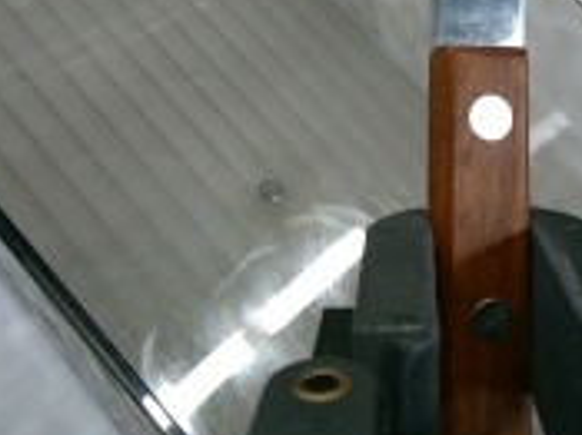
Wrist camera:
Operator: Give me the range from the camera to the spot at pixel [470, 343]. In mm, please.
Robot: 86mm
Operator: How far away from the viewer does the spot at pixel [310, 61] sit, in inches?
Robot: 10.2in
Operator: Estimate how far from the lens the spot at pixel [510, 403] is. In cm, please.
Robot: 8.5cm
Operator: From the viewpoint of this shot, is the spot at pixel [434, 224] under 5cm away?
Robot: no
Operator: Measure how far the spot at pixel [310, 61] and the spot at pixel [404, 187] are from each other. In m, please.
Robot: 0.058m
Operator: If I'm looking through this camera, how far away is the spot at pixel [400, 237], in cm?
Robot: 9.0cm
